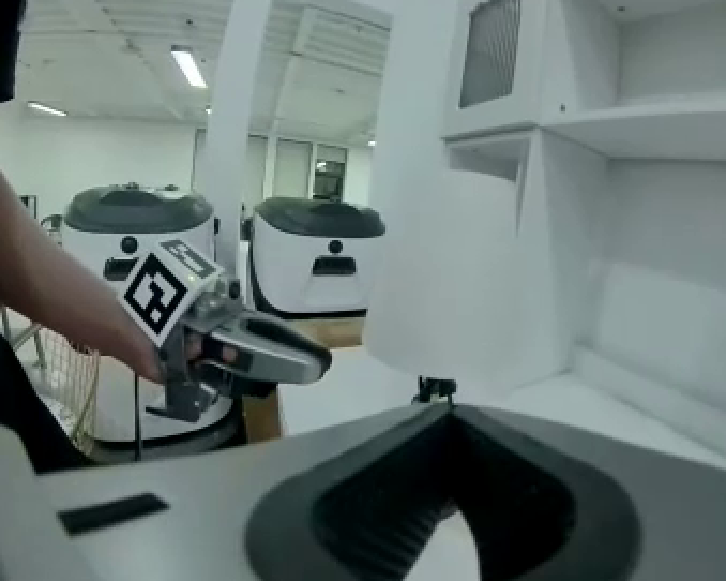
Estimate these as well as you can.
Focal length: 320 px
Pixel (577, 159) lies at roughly 47 centimetres from the camera.
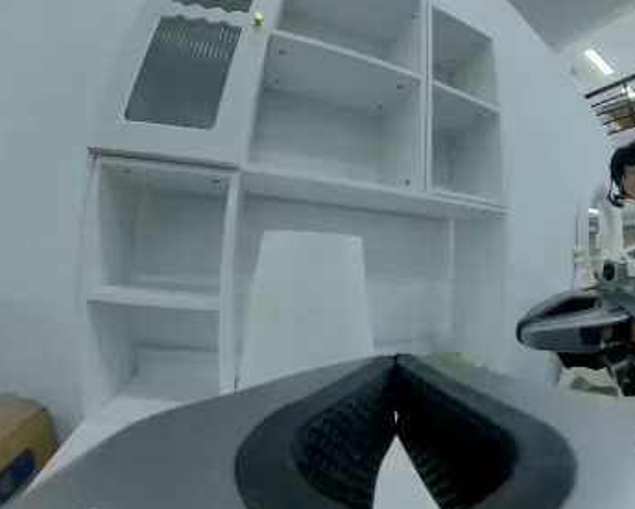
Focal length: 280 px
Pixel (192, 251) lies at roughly 73 centimetres from the camera.
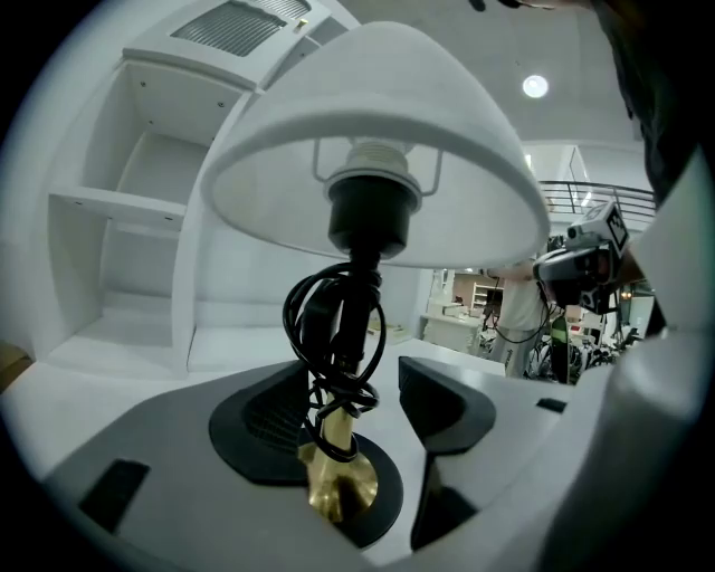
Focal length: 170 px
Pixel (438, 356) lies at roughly 50 centimetres from the camera.
